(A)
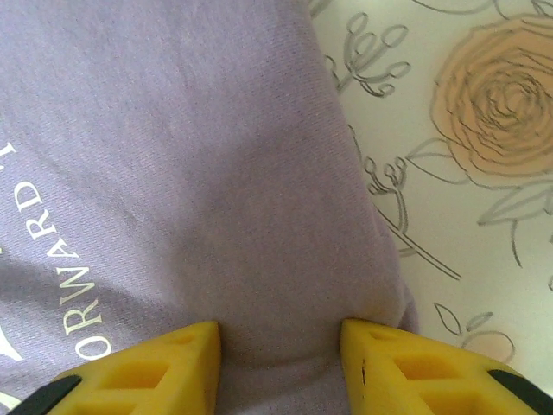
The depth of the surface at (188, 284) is 95 millimetres.
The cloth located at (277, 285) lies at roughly 91 millimetres from the camera.
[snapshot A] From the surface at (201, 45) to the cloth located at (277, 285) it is 66 millimetres.
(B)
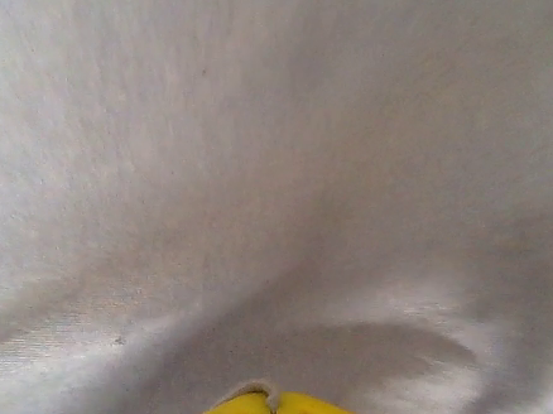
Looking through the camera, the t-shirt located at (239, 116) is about 122 millimetres away.
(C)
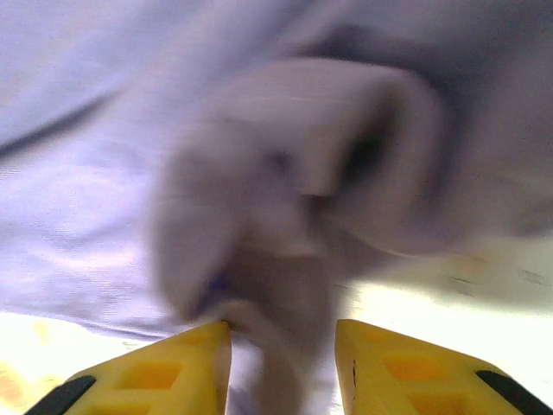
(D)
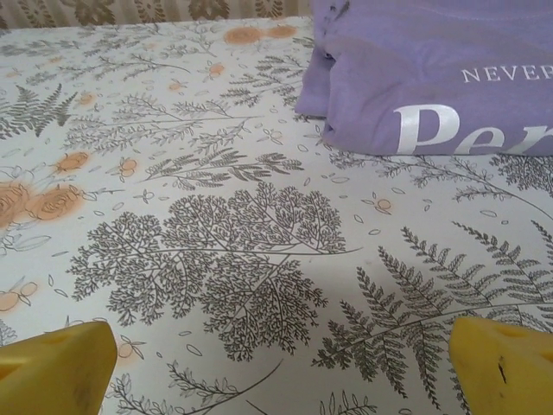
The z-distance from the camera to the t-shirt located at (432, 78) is 208 millimetres.
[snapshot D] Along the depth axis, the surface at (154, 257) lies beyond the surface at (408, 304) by 26 millimetres.
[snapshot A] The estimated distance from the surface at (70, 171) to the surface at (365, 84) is 86 millimetres.
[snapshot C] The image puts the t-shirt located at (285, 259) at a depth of 108 millimetres.
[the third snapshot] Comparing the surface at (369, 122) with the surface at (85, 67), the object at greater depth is the surface at (85, 67).
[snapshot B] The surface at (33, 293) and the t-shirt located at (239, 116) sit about 71 millimetres from each other.
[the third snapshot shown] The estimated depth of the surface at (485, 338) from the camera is 104 millimetres.
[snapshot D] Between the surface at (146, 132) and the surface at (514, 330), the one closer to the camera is the surface at (514, 330).
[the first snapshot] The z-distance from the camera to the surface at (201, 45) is 87 millimetres.
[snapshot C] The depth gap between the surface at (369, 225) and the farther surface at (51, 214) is 36 millimetres.
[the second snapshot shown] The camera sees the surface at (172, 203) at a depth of 124 millimetres.
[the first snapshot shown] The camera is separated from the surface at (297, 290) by 91 millimetres.
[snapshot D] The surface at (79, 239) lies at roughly 201 millimetres from the camera.
